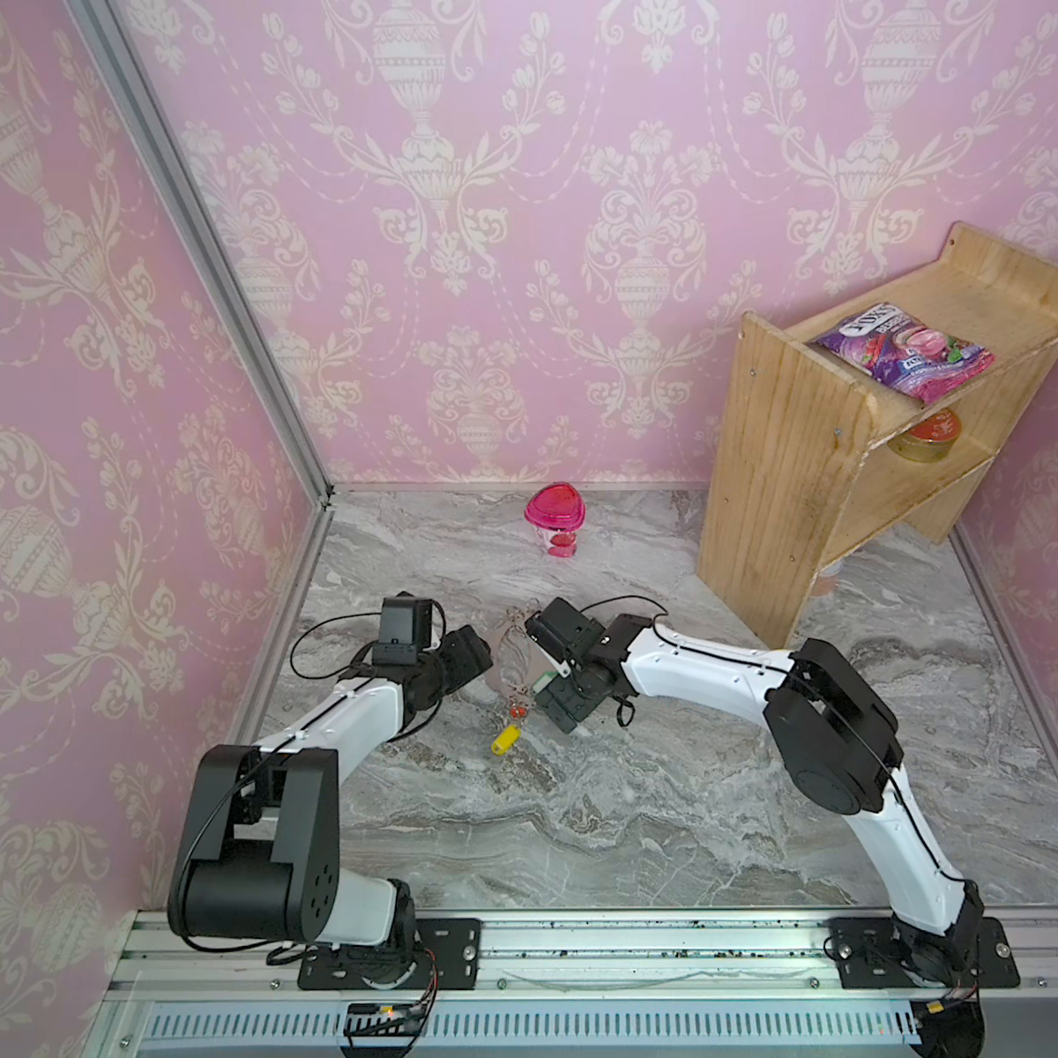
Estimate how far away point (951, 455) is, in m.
0.980
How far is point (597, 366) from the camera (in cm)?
107.8
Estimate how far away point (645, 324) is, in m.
1.006
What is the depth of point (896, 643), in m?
1.013
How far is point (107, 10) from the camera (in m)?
0.710
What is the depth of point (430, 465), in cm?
123.9
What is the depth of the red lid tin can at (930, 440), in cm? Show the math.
Real span ≈ 10.1 cm
Edge pixels: (900, 458), (961, 423)
Span in the image = √((961 − 900)² + (458 − 423)²) = 70 px
Focal length ≈ 650 px
Distance = focal length × real span ÷ span in the image = 650 × 10.1 ÷ 70 = 93.8 cm
